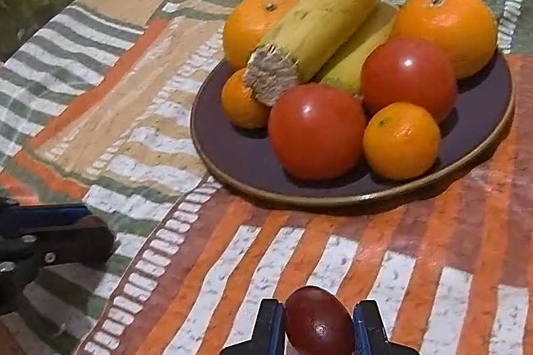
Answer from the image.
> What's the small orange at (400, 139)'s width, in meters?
About 0.034 m across.
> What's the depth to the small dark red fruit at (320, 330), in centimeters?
The depth is 10.8 cm.
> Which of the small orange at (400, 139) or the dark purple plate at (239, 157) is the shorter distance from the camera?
the small orange
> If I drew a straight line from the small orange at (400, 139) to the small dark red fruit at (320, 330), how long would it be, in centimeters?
Estimated: 9.1 cm.
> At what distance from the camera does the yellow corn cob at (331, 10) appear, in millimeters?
That's 193 mm.
